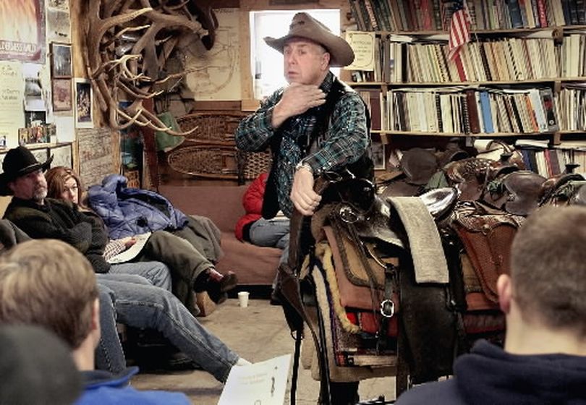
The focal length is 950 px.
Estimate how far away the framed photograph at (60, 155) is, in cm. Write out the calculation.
Edges: (69, 143), (69, 167)
Physical span ≈ 14.5 cm
Span in pixels = 167 - 143 = 24 px
Distance from the camera = focal length * physical span / span in pixels = 950 * 14.5 / 24 = 574.0 cm
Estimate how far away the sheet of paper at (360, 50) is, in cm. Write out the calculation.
Edges: (360, 31), (360, 71)
Physical span ≈ 28.8 cm
Span in pixels = 71 - 31 = 40 px
Distance from the camera = focal length * physical span / span in pixels = 950 * 28.8 / 40 = 684.0 cm
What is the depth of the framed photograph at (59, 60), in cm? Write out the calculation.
Edges: (60, 43), (61, 78)
Physical span ≈ 20.8 cm
Span in pixels = sqrt((61 - 60)^2 + (78 - 43)^2) = 35 px
Distance from the camera = focal length * physical span / span in pixels = 950 * 20.8 / 35 = 564.6 cm
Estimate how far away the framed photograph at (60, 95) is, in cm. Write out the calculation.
Edges: (61, 78), (62, 111)
Physical span ≈ 19.9 cm
Span in pixels = sqrt((62 - 61)^2 + (111 - 78)^2) = 33 px
Distance from the camera = focal length * physical span / span in pixels = 950 * 19.9 / 33 = 572.9 cm
